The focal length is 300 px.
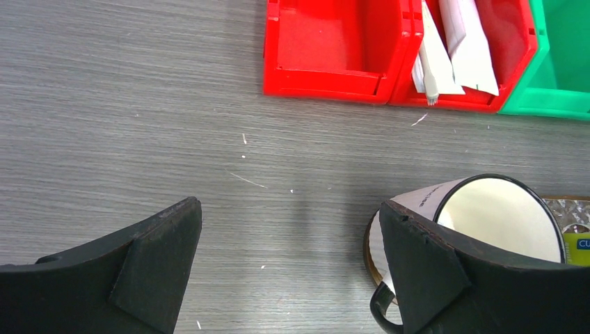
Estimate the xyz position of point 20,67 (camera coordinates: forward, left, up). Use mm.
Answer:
(269, 248, 91)

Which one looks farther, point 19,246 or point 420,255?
point 19,246

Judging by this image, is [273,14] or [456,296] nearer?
[456,296]

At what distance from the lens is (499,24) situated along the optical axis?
0.298 metres

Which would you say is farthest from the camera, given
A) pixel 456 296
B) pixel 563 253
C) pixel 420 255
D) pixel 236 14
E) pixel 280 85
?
pixel 236 14

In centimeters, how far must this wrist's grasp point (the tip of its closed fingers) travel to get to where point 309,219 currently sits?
13.6

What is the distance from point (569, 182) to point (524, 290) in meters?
0.385

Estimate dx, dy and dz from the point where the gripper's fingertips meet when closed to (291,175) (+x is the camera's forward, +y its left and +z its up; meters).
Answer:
(0.138, 0.001, 0.011)

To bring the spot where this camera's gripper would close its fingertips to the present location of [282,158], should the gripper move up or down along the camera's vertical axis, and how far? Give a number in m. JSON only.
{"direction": "up", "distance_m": 0.028}

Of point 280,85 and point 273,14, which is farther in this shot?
point 280,85

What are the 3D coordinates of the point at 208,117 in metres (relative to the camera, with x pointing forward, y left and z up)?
(0.287, 0.082, 0.049)

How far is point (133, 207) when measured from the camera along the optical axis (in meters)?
0.260

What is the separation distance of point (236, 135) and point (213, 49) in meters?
0.094

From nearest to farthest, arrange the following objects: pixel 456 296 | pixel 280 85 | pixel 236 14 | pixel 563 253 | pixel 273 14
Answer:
pixel 456 296
pixel 563 253
pixel 273 14
pixel 280 85
pixel 236 14

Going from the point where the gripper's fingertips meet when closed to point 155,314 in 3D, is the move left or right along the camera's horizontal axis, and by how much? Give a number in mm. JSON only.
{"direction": "left", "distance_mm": 44}

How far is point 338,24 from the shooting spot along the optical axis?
0.329 metres

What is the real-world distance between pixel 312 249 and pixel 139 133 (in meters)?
0.191

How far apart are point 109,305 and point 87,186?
0.226 meters

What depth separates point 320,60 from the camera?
0.317m

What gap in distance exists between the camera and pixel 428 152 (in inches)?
12.40

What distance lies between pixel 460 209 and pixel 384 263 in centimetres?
6.7

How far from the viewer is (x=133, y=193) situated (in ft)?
0.861

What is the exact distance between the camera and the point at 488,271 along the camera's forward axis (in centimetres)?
6.6

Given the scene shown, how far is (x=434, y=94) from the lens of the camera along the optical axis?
9.74 inches

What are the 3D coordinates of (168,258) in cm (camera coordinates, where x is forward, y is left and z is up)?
(11.0, 4.6, -3.3)

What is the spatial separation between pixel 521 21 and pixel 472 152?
0.129 metres

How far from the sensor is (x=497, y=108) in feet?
0.992
